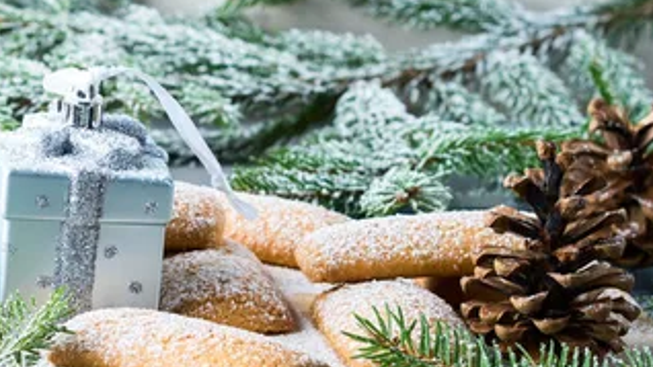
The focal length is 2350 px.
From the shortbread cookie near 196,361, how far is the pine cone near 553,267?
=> 12.0 cm.
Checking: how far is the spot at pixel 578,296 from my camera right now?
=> 71.2 cm.
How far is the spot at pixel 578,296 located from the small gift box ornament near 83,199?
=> 15.3 cm.
